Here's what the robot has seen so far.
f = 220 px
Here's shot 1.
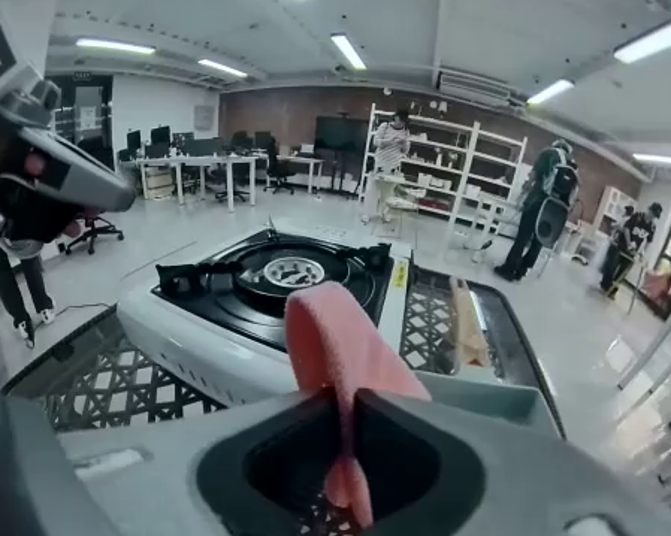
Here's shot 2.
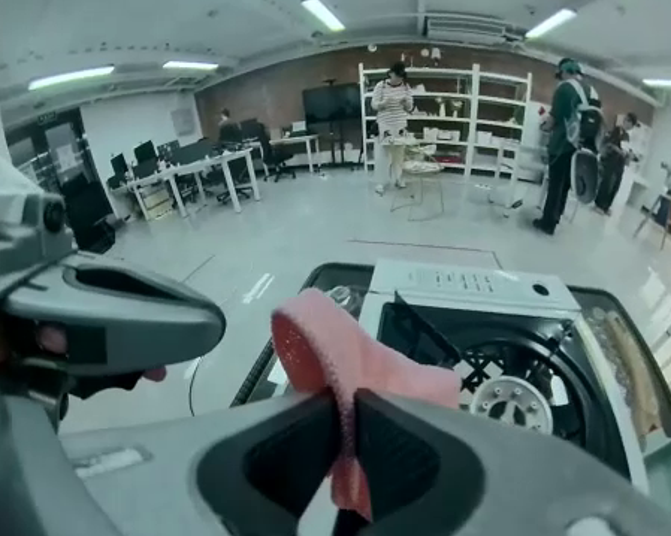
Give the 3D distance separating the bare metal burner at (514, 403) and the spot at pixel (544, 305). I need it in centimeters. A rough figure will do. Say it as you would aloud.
thirteen centimetres
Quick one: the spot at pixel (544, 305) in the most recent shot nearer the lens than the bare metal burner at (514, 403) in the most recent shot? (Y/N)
N
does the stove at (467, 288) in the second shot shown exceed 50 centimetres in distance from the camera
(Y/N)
N
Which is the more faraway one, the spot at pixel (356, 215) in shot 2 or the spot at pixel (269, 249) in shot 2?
the spot at pixel (356, 215) in shot 2
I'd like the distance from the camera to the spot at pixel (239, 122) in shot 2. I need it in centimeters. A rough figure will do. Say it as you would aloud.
four hundred fifty-eight centimetres
